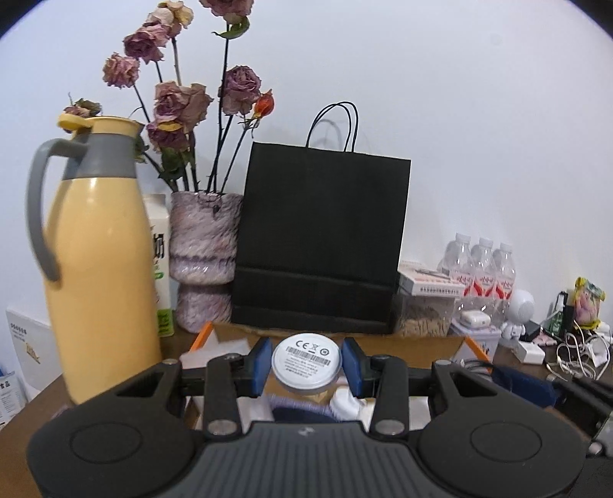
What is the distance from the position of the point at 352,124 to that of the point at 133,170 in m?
0.402

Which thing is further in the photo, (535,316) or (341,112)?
(535,316)

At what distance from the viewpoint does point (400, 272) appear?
44.0 cm

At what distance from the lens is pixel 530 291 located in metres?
0.557

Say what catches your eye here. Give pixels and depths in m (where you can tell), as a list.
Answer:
- black paper bag (322, 241): 0.430 m
- milk carton (159, 264)
- yellow thermos jug (96, 268): 0.207 m
- open cardboard box (429, 343): 0.328 m

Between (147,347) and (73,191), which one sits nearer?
(73,191)

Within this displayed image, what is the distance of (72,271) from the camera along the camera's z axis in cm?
19.2

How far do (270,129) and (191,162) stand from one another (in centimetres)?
18.6

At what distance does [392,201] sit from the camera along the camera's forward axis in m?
0.405

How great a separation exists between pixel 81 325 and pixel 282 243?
30.4 centimetres

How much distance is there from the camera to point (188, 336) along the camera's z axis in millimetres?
449

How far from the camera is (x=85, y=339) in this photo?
8.31 inches

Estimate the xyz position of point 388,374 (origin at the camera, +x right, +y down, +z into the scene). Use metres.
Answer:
(0.027, 0.033, 0.089)

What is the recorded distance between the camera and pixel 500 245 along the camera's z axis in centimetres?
51.5

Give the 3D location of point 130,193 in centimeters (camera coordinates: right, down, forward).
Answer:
(-17.7, -8.4, 23.8)

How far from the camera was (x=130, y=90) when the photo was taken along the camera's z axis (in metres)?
0.445

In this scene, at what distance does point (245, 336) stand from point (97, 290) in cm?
17.2

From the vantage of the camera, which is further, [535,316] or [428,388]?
[535,316]
